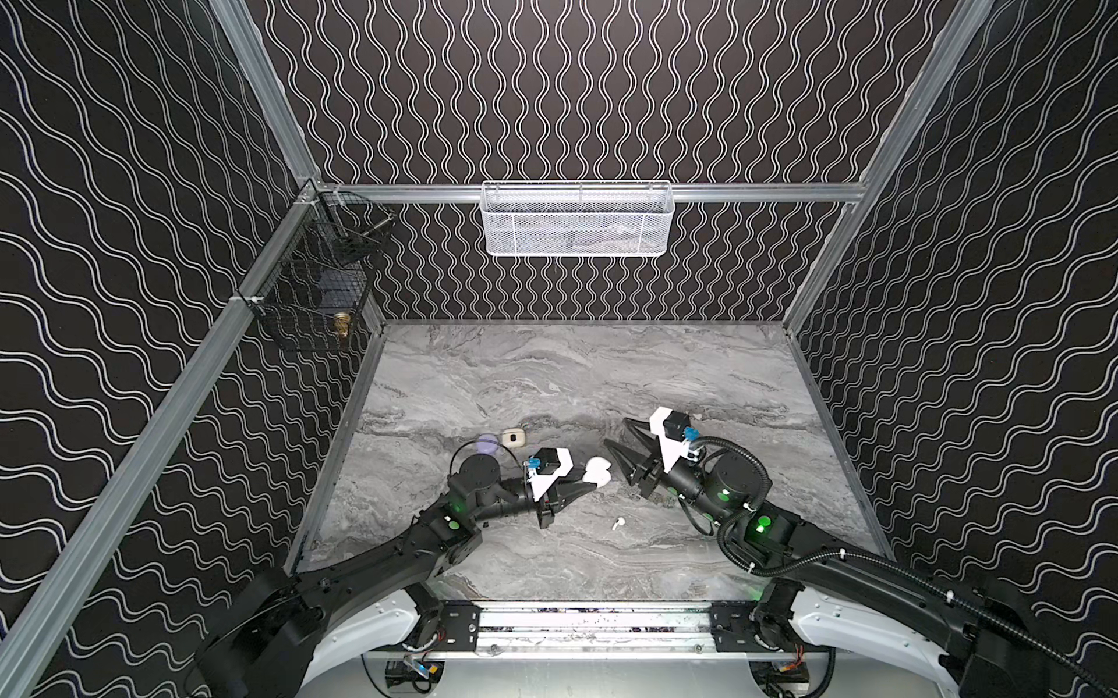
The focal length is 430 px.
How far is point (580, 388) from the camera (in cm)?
109.2
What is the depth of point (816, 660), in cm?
73.3
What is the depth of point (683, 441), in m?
0.586
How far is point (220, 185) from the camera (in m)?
0.700
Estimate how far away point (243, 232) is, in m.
0.751
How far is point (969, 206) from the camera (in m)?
0.710
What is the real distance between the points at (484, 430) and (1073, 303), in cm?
97.8
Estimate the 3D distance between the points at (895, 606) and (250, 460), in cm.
96.1
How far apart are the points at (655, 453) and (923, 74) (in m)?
0.840
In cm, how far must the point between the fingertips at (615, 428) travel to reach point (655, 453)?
8.6
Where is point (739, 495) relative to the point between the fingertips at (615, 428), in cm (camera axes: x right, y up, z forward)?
13.3, -6.1, -15.9
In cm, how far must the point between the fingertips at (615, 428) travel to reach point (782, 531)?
26.6
